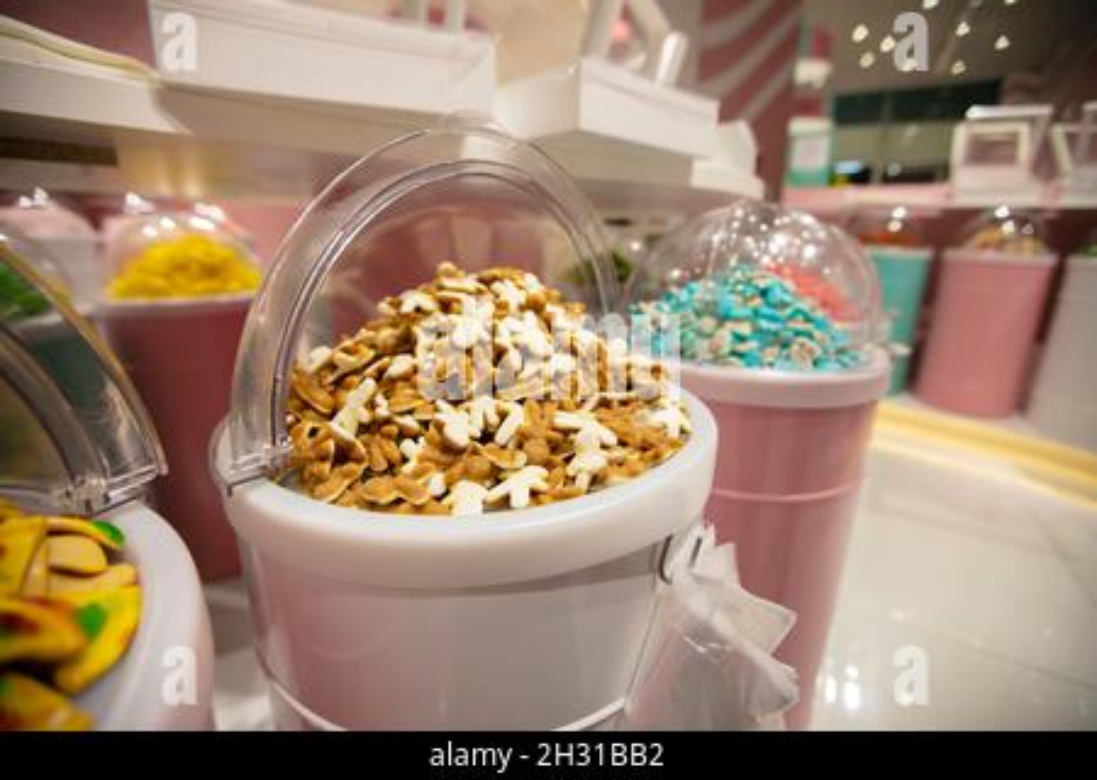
the candy container at column 452, row 452 span across ... 37.6 cm
closer to viewer the candy container at column 452, row 452 vs the pink candy bucket at column 791, row 486 ... the candy container
the white plastic bin at column 459, row 603 camera distance ... 42.7 cm
